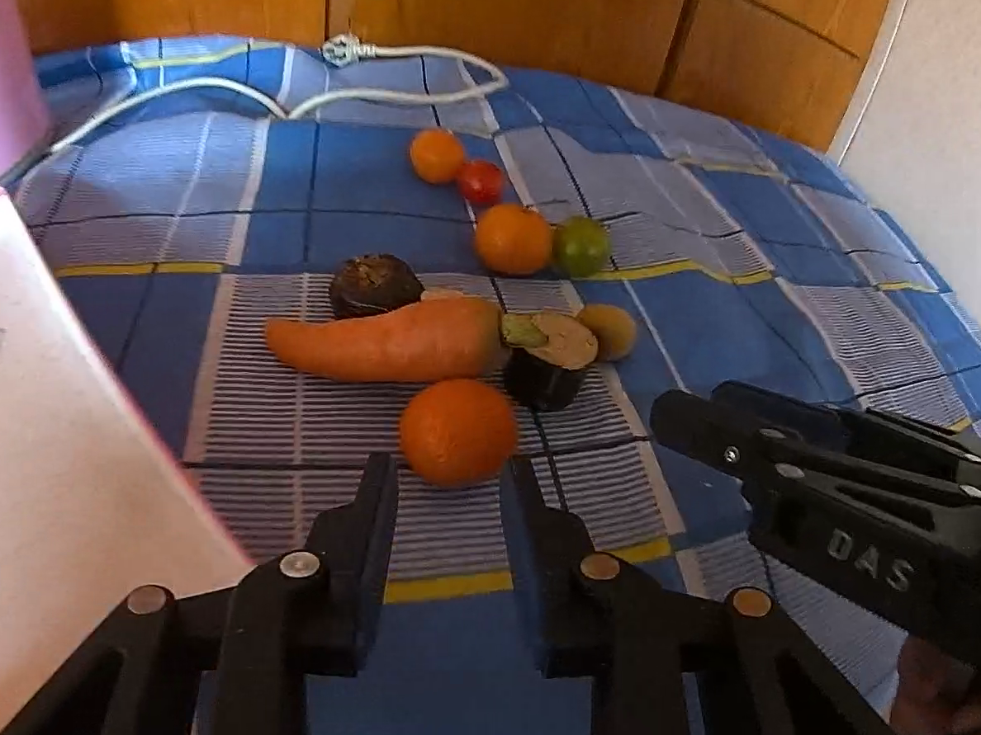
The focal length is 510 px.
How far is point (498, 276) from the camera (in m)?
0.260
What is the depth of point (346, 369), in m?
0.181
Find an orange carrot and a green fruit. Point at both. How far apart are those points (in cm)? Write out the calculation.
Orange carrot: at (433, 338), depth ≈ 16.6 cm
Green fruit: at (580, 246), depth ≈ 25.6 cm
Difference across the image ≈ 8.8 cm
Depth difference = 25.6 − 16.6 = 9.0 cm
Total distance = √(difference across the image² + depth difference²) = √(8.8² + 9.0²) = 12.6 cm
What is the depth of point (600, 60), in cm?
49.1
